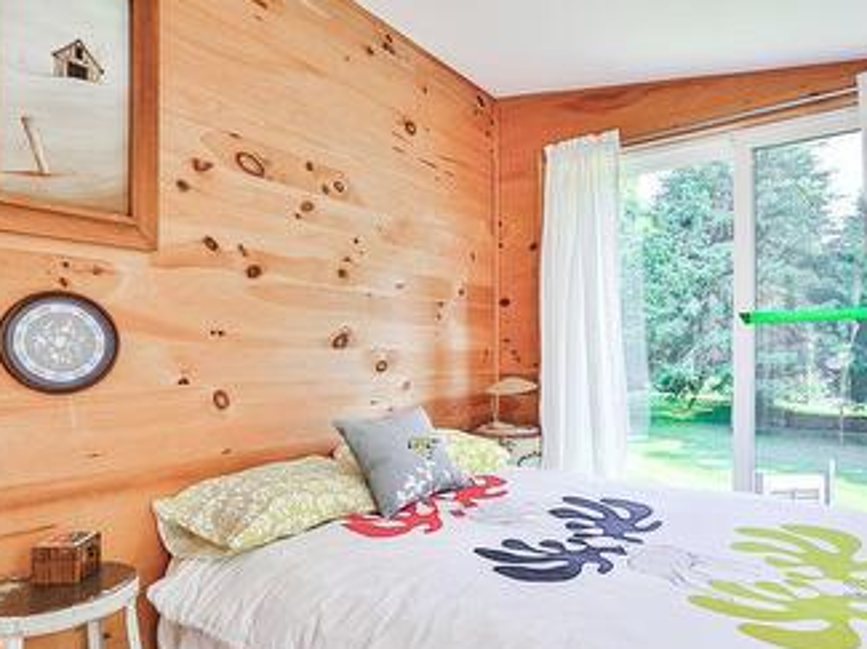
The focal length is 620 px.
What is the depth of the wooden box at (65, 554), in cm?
143.9
